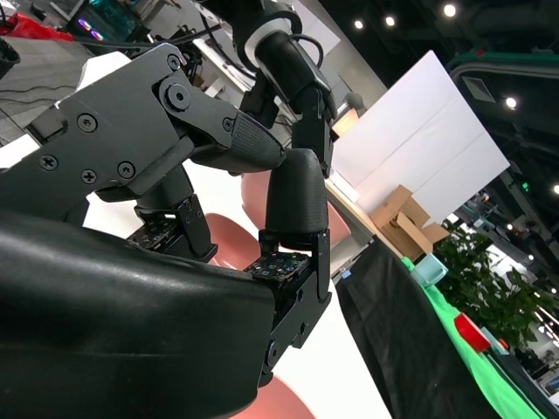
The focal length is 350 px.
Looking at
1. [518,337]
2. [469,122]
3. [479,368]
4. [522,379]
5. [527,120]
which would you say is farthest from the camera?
[527,120]

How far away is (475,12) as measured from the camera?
329.4 cm

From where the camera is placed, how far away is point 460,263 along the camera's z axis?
3399mm

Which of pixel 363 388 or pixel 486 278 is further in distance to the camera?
pixel 486 278

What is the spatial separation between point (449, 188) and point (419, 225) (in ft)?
1.060

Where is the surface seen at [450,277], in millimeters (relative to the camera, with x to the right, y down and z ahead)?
(1661, 644, 3381)

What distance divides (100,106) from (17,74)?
7.058 feet

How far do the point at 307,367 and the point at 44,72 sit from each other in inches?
88.85

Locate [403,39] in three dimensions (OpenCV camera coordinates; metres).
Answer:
(1.548, -2.204, 4.367)

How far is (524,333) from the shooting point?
311.7cm

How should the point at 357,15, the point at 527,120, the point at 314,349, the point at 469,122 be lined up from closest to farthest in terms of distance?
1. the point at 314,349
2. the point at 469,122
3. the point at 527,120
4. the point at 357,15

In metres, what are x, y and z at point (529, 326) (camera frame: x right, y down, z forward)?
(2.297, 1.067, 3.156)

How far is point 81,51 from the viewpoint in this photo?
8.542ft

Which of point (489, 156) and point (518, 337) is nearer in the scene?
point (489, 156)

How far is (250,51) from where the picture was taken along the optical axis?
12.66 inches

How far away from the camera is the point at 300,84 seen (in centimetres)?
30.3

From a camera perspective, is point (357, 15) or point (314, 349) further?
point (357, 15)

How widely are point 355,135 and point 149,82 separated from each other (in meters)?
2.084

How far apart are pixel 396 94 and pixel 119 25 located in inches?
83.12

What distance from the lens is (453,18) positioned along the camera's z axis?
11.449 feet

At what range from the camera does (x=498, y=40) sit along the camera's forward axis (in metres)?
3.268

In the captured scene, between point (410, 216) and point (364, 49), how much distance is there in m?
3.215

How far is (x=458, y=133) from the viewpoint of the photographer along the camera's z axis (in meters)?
2.093
